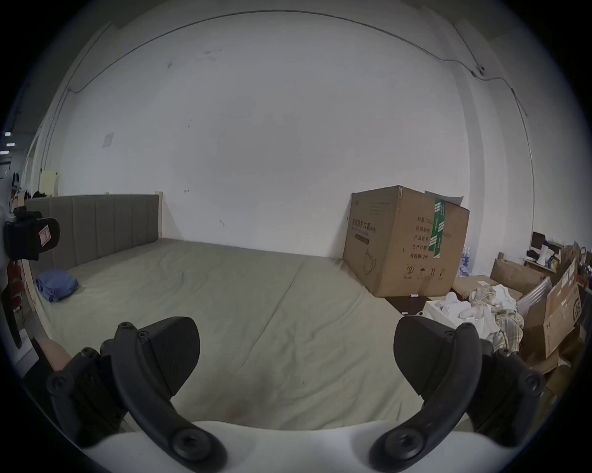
The spot at pixel 338,104 appears at a camera distance of 1087 millimeters.
The spot at pixel 264,235 appears at a camera distance of 1260 millimeters.
The spot at pixel 249,294 appears at a camera distance of 615 millimeters.
